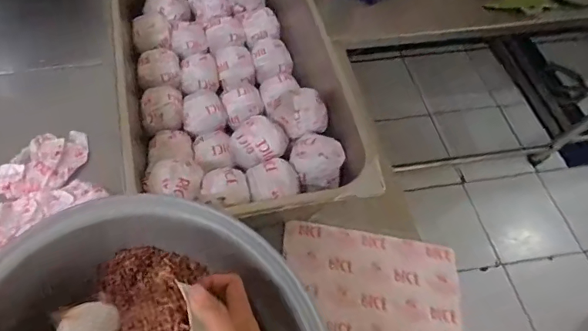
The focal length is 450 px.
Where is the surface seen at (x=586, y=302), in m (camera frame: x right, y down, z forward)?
(0.928, 0.431, 1.738)

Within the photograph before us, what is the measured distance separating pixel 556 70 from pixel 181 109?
187.8cm

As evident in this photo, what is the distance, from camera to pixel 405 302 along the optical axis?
2.256 feet

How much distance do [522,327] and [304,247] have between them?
1222mm

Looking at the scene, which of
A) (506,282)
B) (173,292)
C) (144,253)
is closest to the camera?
(173,292)

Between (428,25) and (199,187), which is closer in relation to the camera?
(199,187)

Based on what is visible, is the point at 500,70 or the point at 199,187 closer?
the point at 199,187

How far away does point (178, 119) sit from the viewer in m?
0.713

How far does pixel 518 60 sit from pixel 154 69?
155.0cm

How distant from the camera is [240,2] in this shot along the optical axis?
0.826 metres

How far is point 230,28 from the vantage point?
0.793 metres

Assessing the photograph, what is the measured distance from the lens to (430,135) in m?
1.885

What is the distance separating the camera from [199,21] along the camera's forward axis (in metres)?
0.816

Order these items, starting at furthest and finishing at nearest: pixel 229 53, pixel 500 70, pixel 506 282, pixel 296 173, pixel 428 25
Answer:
pixel 500 70, pixel 506 282, pixel 428 25, pixel 229 53, pixel 296 173

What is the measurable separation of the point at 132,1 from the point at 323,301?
0.581 metres

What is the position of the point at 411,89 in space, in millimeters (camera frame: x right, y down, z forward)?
(438, -302, 1848)

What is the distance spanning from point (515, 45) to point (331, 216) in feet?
4.667

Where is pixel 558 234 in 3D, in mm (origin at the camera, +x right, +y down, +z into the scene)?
(926, 235, 1872)

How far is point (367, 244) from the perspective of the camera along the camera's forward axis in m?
0.708

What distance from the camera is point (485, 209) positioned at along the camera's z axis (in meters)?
1.965

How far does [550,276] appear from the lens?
1780 millimetres

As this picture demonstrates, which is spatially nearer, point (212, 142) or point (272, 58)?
point (212, 142)

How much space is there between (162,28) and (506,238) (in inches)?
66.83
